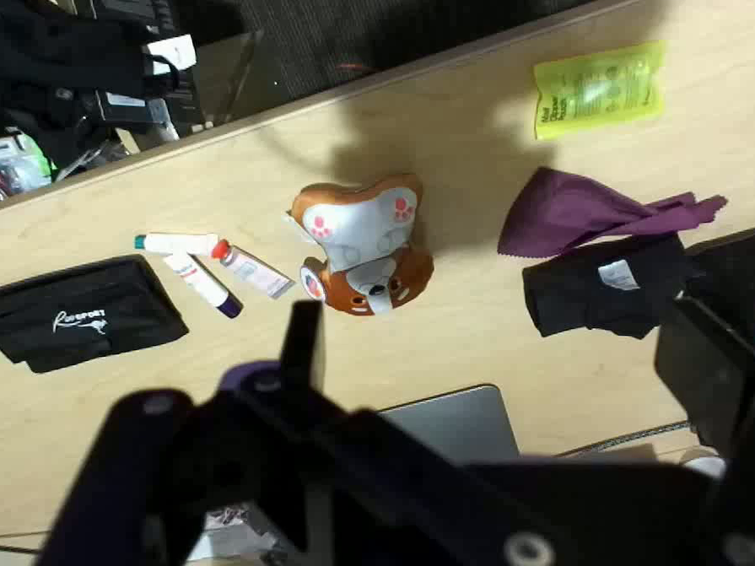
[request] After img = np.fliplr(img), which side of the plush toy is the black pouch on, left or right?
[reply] right
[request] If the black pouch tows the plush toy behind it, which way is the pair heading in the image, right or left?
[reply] left
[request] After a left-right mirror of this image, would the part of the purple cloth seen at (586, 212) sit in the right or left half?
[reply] left
